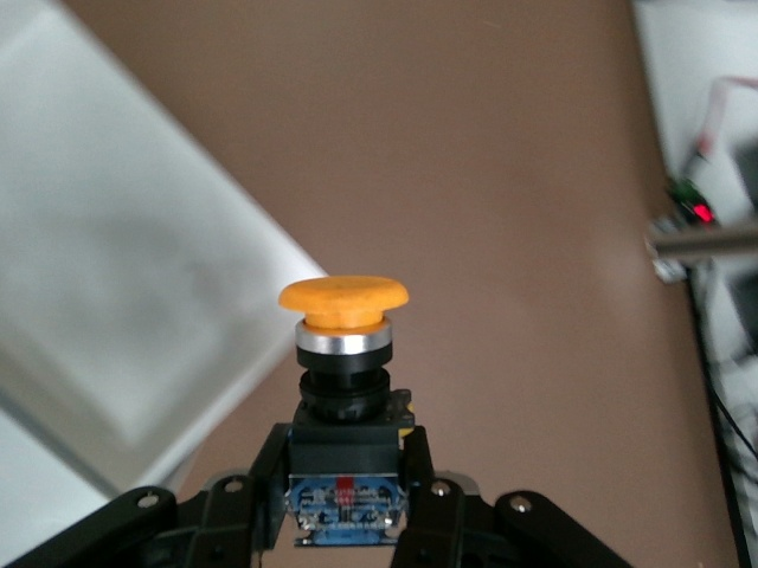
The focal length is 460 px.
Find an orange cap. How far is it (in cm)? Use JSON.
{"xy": [335, 302], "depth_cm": 13.7}
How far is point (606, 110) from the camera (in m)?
0.582
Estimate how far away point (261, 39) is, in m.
0.520
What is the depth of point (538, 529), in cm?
10.0
